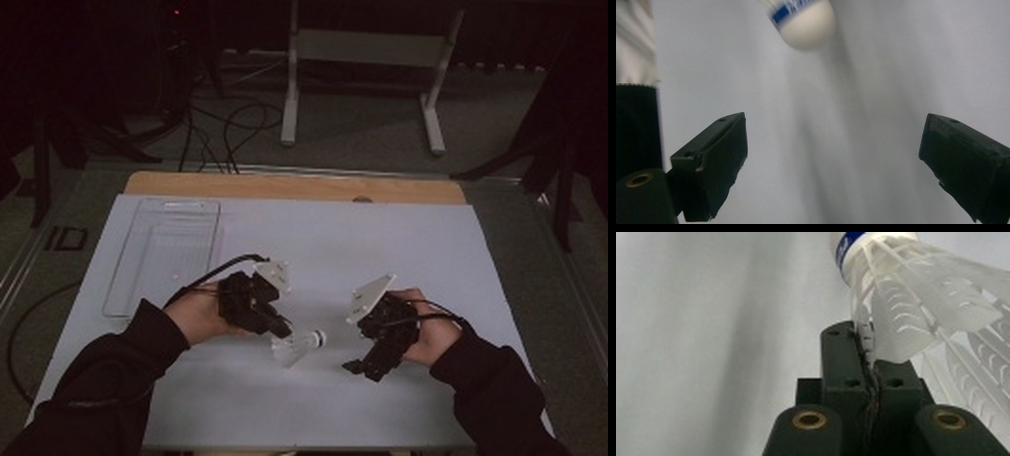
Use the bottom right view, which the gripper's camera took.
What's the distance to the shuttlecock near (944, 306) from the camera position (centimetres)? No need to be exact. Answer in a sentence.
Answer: The distance from the camera to the shuttlecock near (944, 306) is 8 centimetres.
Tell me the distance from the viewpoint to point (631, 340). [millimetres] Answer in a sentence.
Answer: The distance from the camera to point (631, 340) is 199 millimetres.
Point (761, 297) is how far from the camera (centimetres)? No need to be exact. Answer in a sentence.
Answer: Point (761, 297) is at a depth of 22 centimetres.
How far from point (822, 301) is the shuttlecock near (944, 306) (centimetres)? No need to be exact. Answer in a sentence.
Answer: Measured point to point, the shuttlecock near (944, 306) and point (822, 301) are 14 centimetres apart.
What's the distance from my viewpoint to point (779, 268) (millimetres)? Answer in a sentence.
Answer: Point (779, 268) is at a depth of 224 millimetres.
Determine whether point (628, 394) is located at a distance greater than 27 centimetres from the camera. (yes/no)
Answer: No
